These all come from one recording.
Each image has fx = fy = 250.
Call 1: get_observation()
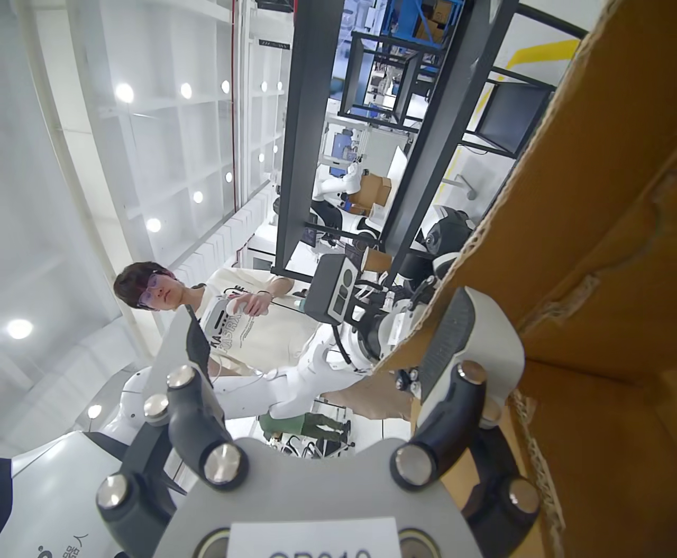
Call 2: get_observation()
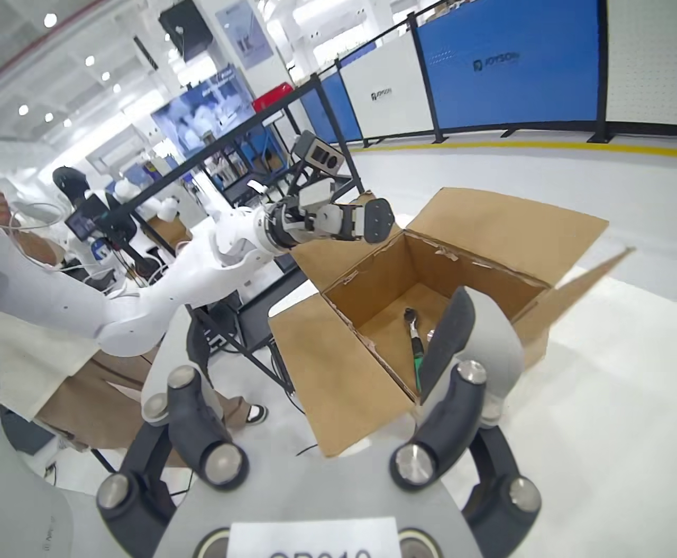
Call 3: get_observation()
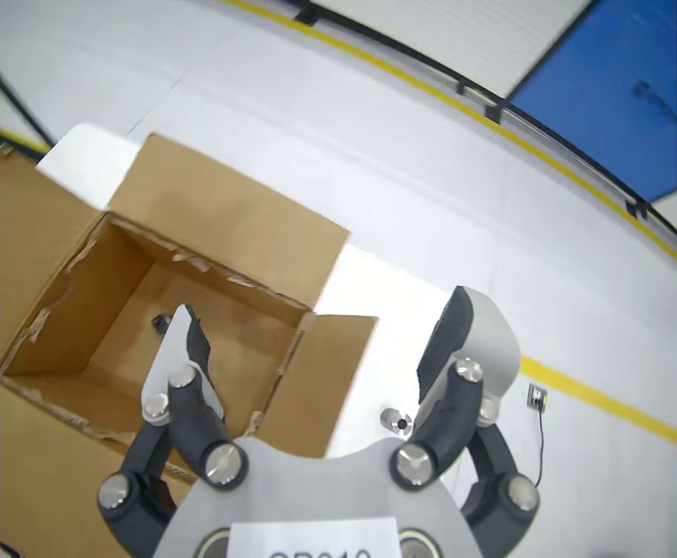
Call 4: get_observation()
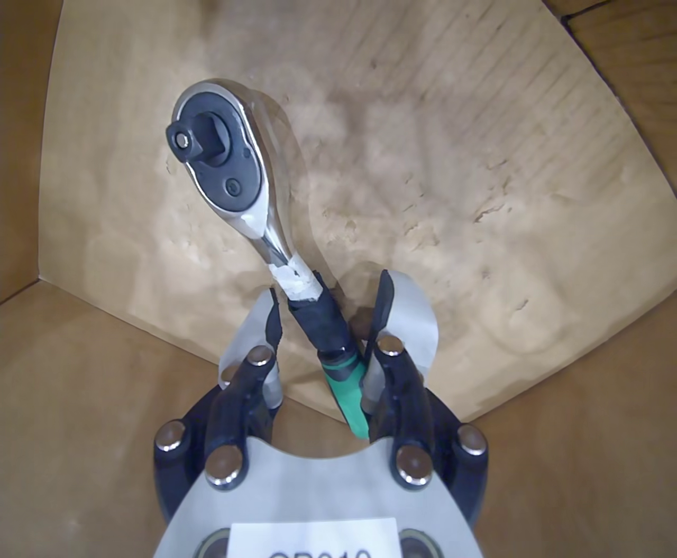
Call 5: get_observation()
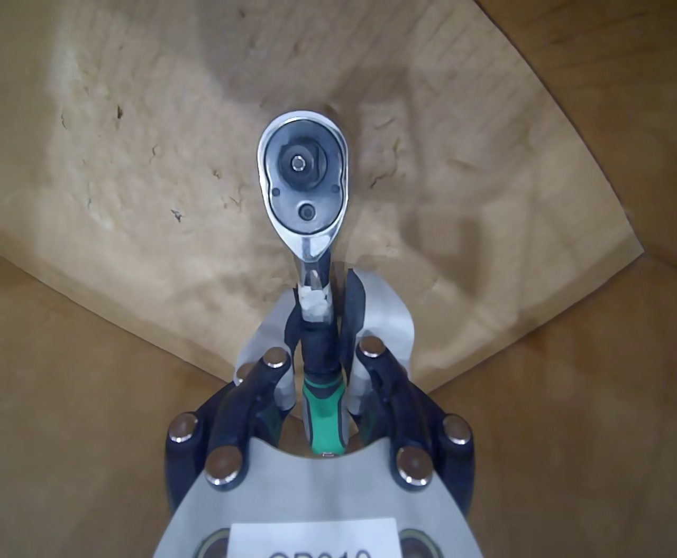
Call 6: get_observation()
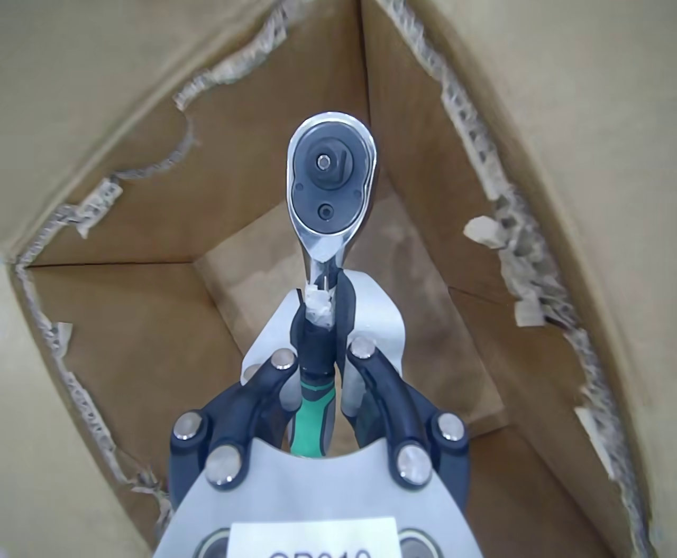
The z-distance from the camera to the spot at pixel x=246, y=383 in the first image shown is 53.8 cm.
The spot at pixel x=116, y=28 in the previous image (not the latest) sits 8.1 cm from the camera.
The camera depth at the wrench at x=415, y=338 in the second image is 50.0 cm.
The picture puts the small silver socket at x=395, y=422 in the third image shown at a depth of 43.9 cm.
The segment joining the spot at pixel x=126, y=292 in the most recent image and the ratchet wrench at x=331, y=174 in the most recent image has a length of 19.2 cm.
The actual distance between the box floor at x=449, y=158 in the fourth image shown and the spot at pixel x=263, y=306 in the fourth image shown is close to 9.7 cm.
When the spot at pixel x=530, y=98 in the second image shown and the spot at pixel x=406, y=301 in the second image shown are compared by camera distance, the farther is the spot at pixel x=530, y=98 in the second image shown.
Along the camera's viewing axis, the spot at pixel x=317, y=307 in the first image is 24.8 cm out.
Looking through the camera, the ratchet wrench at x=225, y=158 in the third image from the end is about 8.1 cm away.
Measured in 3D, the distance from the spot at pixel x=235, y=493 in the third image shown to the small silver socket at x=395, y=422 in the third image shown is 45.9 cm.
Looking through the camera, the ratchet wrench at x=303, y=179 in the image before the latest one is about 9.0 cm away.
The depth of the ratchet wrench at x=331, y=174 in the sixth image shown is 8.7 cm.
